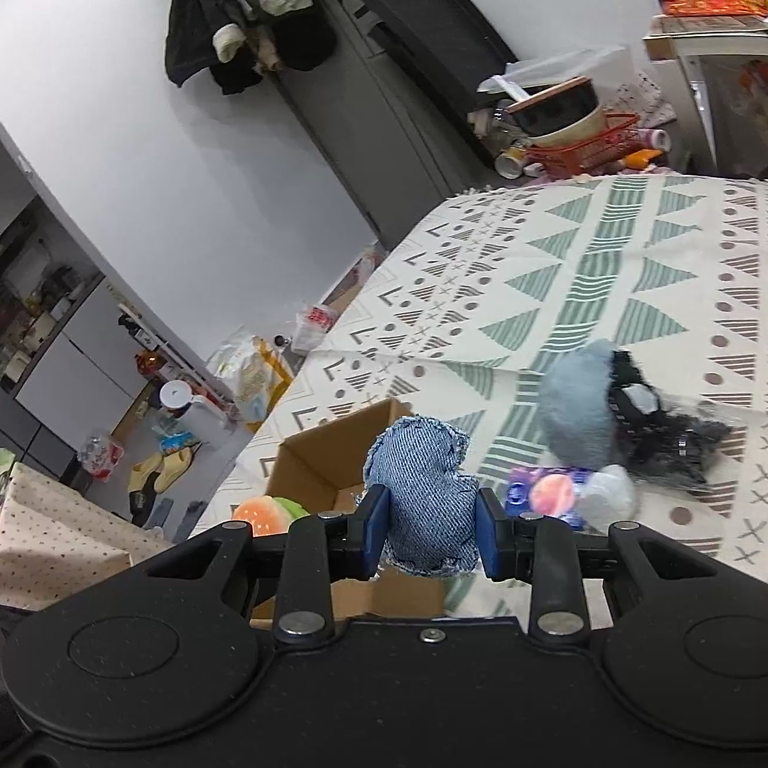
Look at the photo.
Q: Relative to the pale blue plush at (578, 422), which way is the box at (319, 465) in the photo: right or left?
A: Left.
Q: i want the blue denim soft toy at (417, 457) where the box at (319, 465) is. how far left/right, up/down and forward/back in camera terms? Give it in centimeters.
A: Left by 11.6 cm, then down by 5.8 cm, then forward by 31.4 cm.
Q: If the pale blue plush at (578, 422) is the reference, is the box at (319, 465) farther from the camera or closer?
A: Farther.
